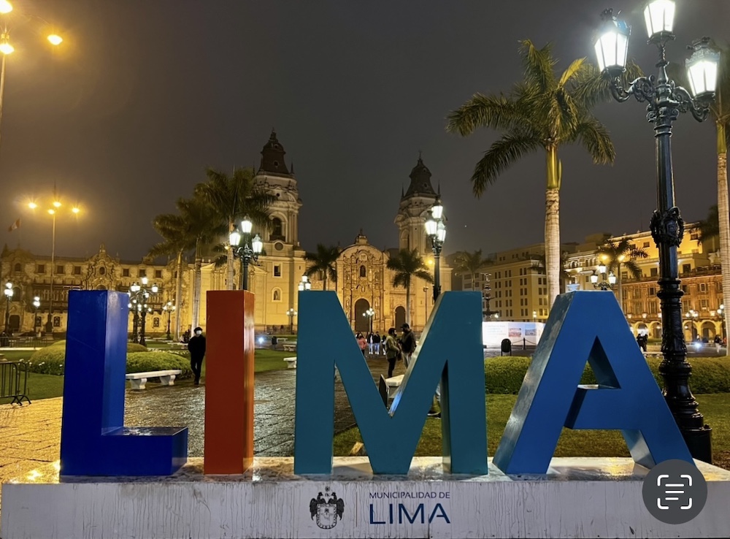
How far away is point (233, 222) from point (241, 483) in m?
24.4

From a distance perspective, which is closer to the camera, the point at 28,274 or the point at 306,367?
the point at 306,367

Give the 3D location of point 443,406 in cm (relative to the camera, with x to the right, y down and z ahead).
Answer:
(65, 114, 423)

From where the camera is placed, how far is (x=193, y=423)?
909cm

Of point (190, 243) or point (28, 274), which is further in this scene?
point (28, 274)

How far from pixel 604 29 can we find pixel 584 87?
7971 mm

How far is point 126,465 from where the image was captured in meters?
3.90

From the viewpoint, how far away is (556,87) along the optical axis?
14.0m

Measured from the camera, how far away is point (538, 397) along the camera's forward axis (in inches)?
155

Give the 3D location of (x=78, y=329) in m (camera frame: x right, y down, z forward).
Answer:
(-2.25, 0.47, 4.00)

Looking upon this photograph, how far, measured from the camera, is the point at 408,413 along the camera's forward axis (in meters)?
4.02

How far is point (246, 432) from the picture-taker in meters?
4.15

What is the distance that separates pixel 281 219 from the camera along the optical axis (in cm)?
7094

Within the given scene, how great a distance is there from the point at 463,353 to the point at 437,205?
391 inches

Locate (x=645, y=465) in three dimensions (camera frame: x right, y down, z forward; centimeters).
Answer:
(225, 157, 409)

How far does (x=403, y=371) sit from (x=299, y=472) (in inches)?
659

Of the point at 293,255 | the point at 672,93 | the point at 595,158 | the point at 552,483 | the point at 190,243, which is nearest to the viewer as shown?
the point at 552,483

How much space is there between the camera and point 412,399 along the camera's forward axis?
4035 mm

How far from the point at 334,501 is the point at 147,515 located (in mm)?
1336

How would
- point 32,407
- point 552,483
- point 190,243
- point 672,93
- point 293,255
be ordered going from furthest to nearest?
point 293,255 → point 190,243 → point 32,407 → point 672,93 → point 552,483

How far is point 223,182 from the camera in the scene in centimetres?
2661

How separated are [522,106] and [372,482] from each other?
13.3 meters

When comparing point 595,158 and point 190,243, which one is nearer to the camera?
point 595,158
